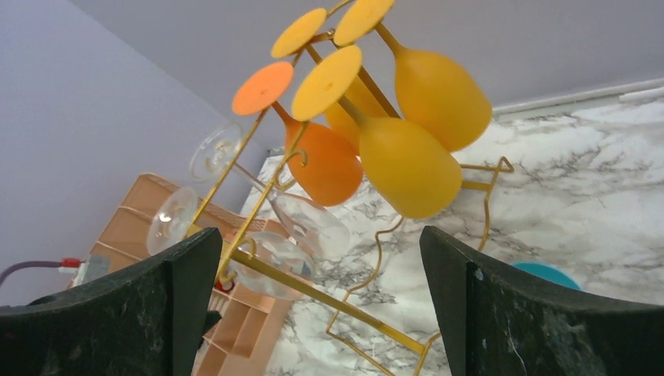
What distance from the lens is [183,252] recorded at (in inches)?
4.44

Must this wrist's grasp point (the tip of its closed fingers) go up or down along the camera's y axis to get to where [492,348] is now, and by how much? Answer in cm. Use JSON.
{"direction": "down", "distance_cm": 2.1}

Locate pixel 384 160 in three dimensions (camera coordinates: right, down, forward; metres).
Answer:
(0.047, -0.027, 0.311)

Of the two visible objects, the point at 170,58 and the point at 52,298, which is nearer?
the point at 52,298

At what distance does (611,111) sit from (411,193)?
13.94 inches

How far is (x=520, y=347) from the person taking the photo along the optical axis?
0.233 ft

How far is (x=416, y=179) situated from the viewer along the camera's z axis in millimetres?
315

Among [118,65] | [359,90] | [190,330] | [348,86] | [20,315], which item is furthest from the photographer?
[118,65]

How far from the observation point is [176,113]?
2.845 ft

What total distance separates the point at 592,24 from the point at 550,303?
1.676 ft

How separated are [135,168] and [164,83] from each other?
0.747 feet

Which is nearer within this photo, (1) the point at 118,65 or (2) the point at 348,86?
(2) the point at 348,86

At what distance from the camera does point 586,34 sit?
0.434m

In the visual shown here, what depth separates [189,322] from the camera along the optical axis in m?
0.116

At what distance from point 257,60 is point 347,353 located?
22.58 inches

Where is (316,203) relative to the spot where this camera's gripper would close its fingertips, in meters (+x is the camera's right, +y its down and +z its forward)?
(-0.016, -0.002, 0.271)

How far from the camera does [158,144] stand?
0.833 meters

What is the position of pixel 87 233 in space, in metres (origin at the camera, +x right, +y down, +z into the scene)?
(-0.529, 0.094, 0.721)

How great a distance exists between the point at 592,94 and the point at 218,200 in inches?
32.59

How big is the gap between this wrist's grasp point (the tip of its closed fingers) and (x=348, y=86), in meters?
0.137

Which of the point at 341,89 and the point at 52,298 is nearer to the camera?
the point at 52,298

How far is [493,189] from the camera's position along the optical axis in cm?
51.0

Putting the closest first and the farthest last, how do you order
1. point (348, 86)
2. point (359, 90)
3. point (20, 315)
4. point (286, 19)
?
1. point (20, 315)
2. point (348, 86)
3. point (359, 90)
4. point (286, 19)

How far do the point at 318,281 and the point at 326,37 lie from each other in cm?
43.7

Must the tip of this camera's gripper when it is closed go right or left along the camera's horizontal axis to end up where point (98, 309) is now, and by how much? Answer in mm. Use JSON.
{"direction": "left", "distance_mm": 45}

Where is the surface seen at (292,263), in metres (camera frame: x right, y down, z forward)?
(-0.048, 0.086, 0.399)

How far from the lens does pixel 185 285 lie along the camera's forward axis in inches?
4.45
